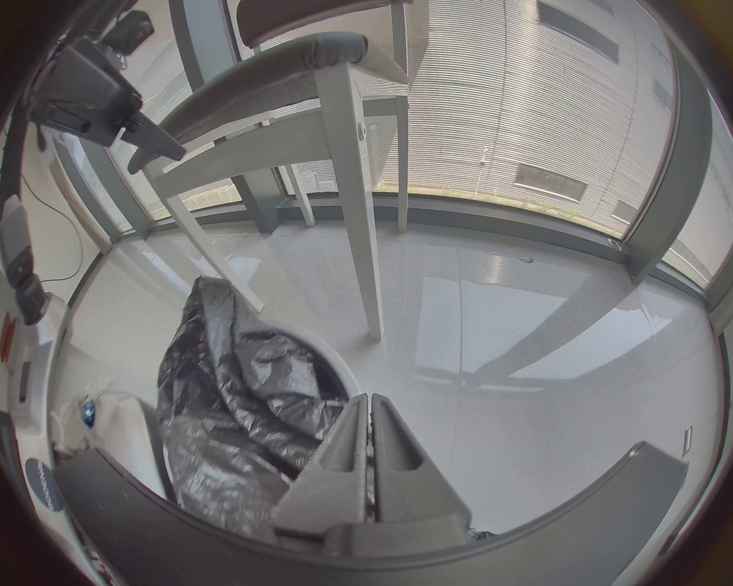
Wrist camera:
The surface at <519, 228> and the surface at <235, 324>: which of them is farther from the lens? Answer: the surface at <519, 228>
Checking: how far is the surface at <389, 268> from the surface at <334, 382>? Answer: 40.2 cm
Which of these is closer to the viewer: the surface at <334, 382> or the surface at <499, 129>? Answer: the surface at <334, 382>
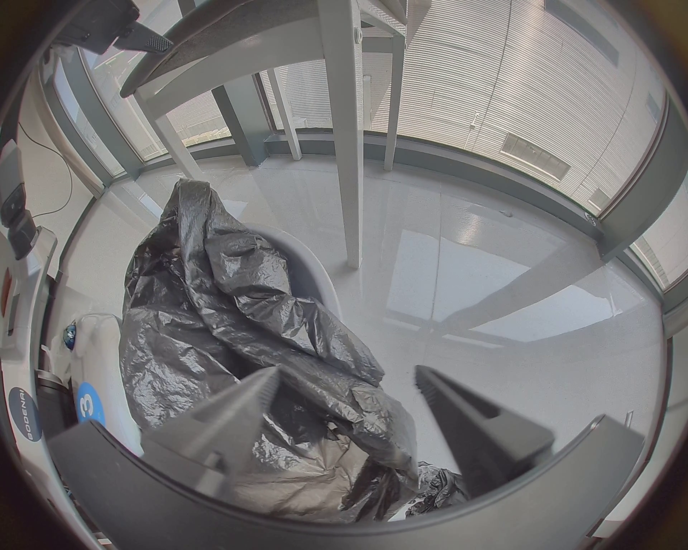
The surface at <430, 427> and the surface at <468, 152>: which of them is farther from the lens? Answer: the surface at <468, 152>
Checking: how far is the surface at <353, 114> from the surface at <468, 152>? Answer: 59.6 cm
Which of these is closer to the viewer: the surface at <419, 217> or the surface at <191, 297>? Answer: the surface at <191, 297>
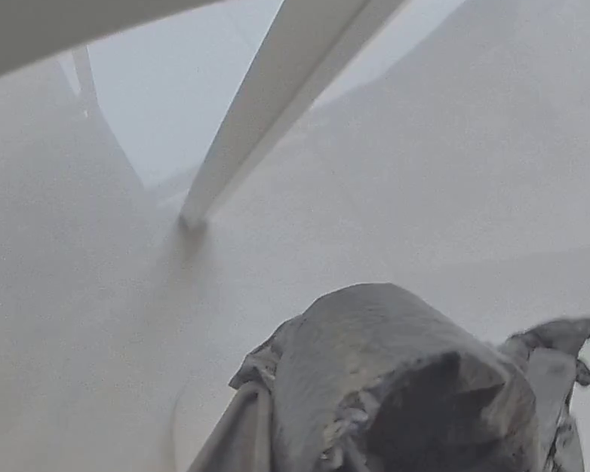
The surface at <508, 204> and the surface at <12, 303>: which of them is farther from the lens? Answer: the surface at <508, 204>
Checking: how far is the surface at <536, 311> from the surface at <12, 303>? Answer: 71.9 cm
Which of these is closer to the viewer: the surface at <572, 70> or the surface at <536, 311>? Answer: the surface at <536, 311>
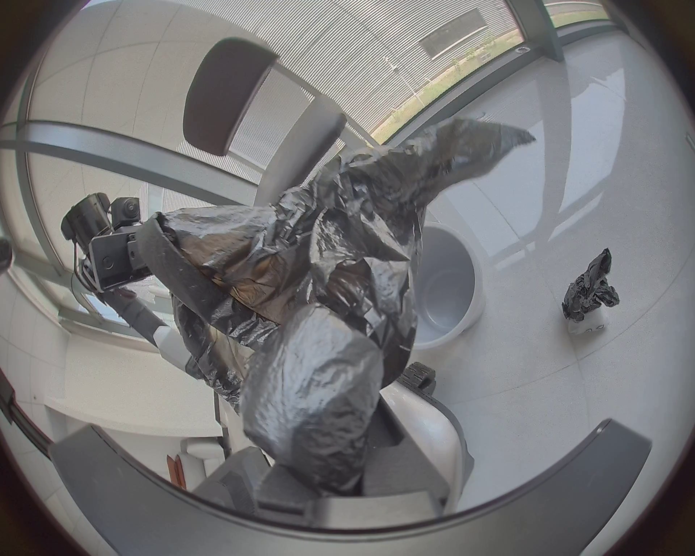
The surface at <300, 169> and the surface at <421, 361>: which of them is farther from the lens? Answer: the surface at <421, 361>
Checking: how far is the surface at <300, 169> from the surface at <421, 361>? Answer: 55.9 cm
